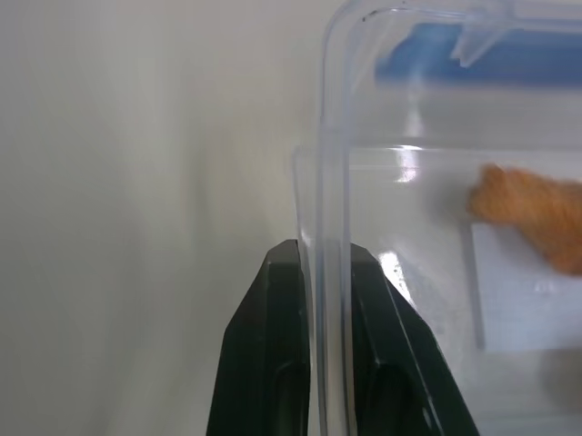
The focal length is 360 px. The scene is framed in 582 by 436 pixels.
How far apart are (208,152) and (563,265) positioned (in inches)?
5.16

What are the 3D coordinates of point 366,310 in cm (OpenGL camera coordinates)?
(1.4, -1.7, -6.7)

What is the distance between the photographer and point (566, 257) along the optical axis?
120 mm

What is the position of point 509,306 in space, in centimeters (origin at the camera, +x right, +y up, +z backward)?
(7.7, -3.1, -12.4)

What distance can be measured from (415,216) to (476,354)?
5.2cm

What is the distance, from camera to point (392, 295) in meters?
0.070

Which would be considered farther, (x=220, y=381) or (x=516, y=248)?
(x=516, y=248)

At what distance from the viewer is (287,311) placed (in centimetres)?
6.5

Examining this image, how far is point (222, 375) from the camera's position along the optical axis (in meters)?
0.060

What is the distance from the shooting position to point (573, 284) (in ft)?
0.413

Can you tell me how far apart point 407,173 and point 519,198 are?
0.039 metres

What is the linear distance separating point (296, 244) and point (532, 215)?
92 millimetres

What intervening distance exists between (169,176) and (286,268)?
76mm

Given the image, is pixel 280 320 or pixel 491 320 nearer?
pixel 280 320

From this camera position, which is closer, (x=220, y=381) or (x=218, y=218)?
(x=220, y=381)

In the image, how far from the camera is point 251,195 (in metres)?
0.129

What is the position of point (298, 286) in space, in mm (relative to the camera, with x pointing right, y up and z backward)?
(2, -13, -69)

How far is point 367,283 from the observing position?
72mm

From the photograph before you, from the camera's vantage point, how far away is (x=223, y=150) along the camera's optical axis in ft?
0.435

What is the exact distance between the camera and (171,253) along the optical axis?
0.121 metres
